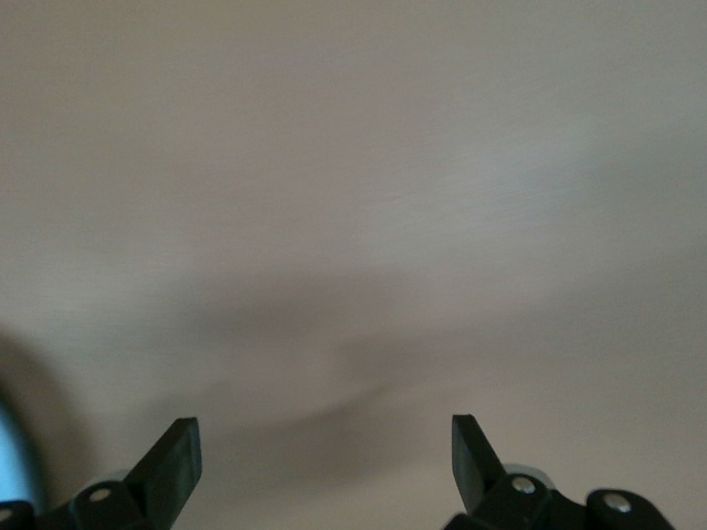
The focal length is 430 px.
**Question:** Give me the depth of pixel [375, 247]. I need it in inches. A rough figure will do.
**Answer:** 8 in

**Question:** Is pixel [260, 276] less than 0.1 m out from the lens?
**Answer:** no

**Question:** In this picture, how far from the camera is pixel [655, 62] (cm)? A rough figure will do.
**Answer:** 21 cm

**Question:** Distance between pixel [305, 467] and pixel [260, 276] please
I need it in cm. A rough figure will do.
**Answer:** 10 cm

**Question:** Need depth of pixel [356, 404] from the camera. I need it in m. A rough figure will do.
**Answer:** 0.22 m

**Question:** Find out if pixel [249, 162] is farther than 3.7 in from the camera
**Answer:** yes

